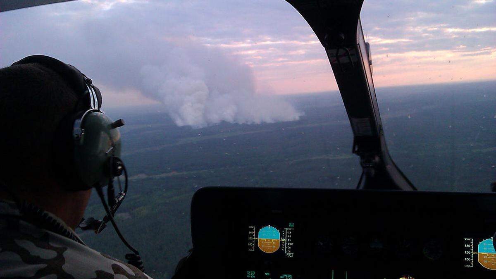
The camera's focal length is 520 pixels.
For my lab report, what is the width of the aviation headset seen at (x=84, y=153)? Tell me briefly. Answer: I'd put it at 17.3cm.
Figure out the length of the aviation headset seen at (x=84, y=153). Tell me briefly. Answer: I'd guess 29.2cm.
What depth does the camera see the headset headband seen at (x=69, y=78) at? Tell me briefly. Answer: It's about 70.8cm away.
